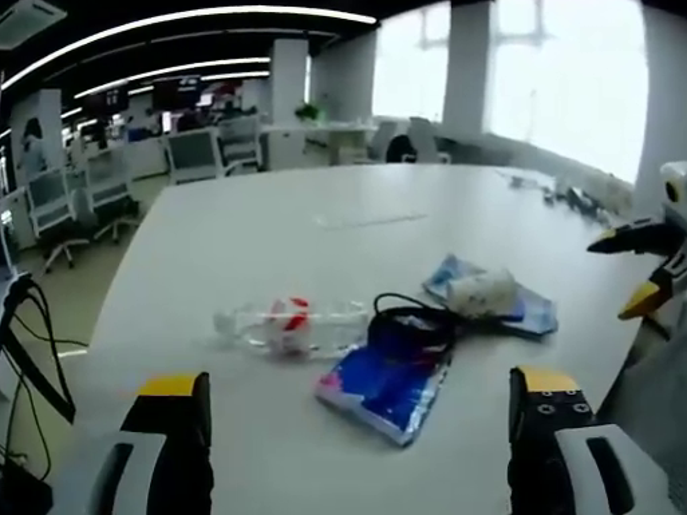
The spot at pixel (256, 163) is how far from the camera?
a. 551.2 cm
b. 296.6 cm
b.
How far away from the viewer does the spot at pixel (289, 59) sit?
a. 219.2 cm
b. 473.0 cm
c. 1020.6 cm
b.
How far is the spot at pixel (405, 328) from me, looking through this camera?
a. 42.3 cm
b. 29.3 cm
b.
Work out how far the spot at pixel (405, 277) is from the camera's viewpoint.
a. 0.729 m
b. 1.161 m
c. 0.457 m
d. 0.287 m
c.
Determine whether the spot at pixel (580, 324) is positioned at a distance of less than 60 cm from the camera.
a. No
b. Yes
b.
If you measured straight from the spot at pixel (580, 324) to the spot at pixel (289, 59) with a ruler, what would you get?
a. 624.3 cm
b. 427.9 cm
a.
